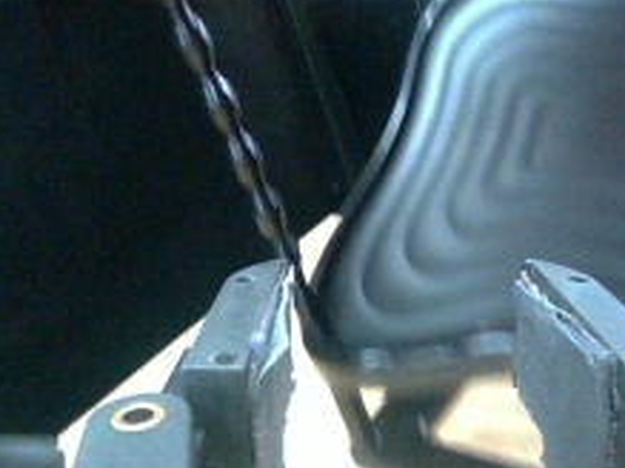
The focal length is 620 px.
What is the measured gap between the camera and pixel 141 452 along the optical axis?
0.207 ft

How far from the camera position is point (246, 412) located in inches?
2.85

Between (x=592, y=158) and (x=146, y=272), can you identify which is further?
(x=146, y=272)

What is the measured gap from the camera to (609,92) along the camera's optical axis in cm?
31.2

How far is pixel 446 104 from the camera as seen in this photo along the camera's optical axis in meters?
0.37

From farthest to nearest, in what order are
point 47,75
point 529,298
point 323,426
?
point 47,75
point 323,426
point 529,298

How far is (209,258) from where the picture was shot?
1.36 m

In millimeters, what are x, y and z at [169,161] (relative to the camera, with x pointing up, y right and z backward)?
(146, -287, -1293)

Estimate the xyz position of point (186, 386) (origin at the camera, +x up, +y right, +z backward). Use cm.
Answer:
(-1.8, -1.4, -7.2)

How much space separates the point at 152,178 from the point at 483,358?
3.600ft

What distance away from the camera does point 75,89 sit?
116.0cm

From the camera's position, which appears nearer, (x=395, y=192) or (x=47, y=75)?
(x=395, y=192)

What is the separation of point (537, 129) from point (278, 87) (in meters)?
1.04

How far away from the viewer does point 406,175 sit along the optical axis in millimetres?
363

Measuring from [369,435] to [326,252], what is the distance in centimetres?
11.3

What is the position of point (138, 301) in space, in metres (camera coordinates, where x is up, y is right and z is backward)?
(-0.136, -0.346, -1.262)

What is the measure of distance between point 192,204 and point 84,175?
0.23 metres

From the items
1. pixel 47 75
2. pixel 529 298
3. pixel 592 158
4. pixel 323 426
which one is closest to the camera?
pixel 529 298

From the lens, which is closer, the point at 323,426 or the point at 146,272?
the point at 323,426

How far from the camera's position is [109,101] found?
1.20 m

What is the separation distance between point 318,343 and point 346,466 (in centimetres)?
10.5

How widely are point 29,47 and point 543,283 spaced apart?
1.17 metres

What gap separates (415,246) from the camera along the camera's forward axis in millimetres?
330
